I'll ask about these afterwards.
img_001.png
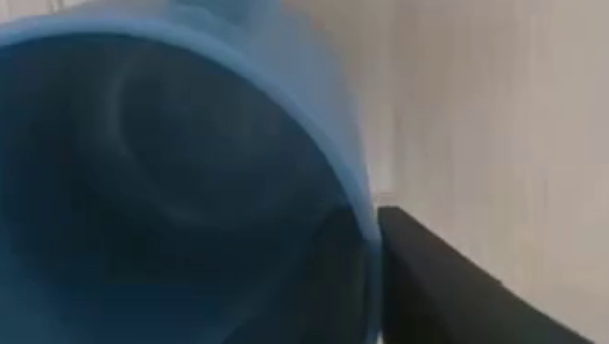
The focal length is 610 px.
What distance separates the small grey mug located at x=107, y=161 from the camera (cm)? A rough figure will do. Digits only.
16
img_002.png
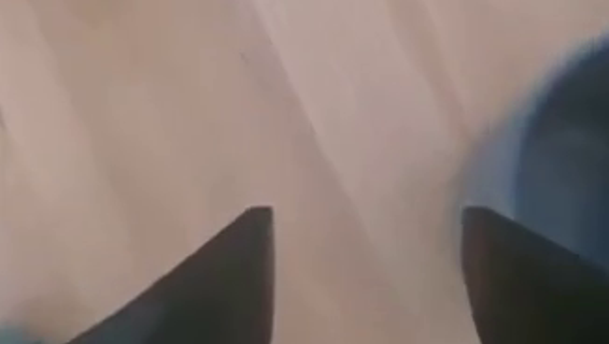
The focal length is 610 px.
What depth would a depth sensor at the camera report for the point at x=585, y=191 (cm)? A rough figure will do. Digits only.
21
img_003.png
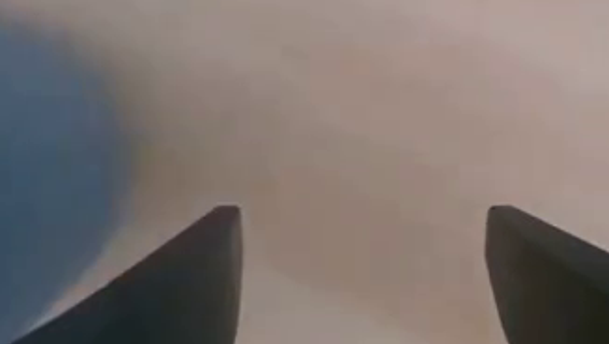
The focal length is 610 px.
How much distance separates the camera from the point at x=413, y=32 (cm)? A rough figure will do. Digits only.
16
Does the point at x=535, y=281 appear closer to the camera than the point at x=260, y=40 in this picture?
Yes.
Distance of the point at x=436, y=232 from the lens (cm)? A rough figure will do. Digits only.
16
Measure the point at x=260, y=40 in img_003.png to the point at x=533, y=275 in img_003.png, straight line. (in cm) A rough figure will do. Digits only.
10
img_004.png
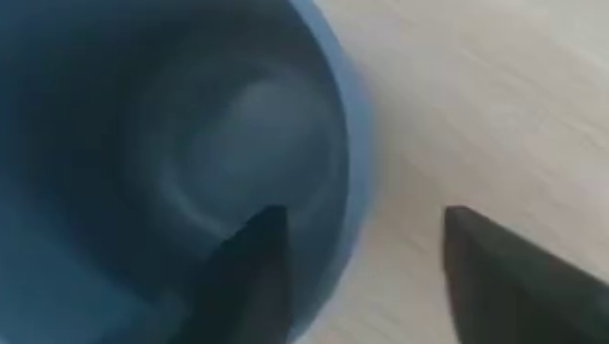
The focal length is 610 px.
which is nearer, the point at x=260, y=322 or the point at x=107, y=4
point at x=260, y=322
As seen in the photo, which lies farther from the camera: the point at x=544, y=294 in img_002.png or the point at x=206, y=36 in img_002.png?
point at x=206, y=36 in img_002.png
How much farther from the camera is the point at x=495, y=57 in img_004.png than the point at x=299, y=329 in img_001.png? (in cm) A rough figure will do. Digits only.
11
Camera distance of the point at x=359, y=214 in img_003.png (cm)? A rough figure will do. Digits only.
16
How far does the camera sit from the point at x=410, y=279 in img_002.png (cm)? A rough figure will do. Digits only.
22
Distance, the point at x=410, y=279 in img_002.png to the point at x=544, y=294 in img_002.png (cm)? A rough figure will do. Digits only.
14
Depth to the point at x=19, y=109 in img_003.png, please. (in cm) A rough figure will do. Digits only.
16
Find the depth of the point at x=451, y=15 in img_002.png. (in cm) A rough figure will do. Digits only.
23
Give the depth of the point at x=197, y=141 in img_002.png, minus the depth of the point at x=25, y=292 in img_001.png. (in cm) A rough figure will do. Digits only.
25
